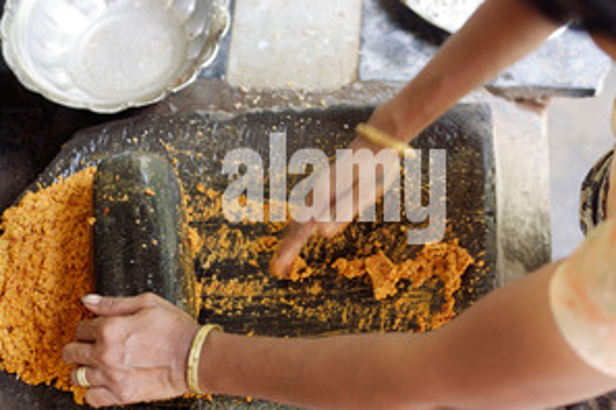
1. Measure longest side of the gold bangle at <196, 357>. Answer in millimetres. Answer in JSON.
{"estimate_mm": 56}
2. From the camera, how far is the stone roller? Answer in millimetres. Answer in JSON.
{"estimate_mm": 829}
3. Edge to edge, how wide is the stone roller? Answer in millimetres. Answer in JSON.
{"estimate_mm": 85}
